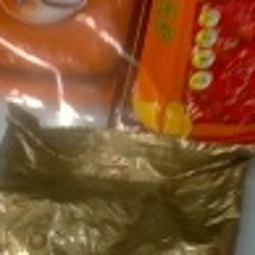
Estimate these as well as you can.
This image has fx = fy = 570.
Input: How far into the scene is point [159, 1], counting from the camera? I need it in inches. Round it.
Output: The depth is 10 inches.
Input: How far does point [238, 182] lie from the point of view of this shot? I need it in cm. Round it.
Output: 20 centimetres, roughly.
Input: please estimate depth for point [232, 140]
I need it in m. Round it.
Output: Close to 0.21 metres.
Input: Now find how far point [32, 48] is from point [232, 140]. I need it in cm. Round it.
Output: My estimate is 9 centimetres.
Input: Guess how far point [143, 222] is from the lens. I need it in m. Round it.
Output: About 0.19 metres from the camera.
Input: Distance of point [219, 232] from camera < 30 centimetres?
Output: yes
